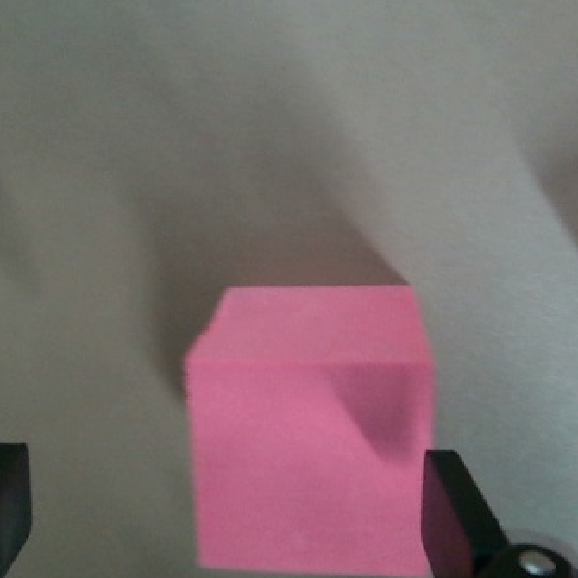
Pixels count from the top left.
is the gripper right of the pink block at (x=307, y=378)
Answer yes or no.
no

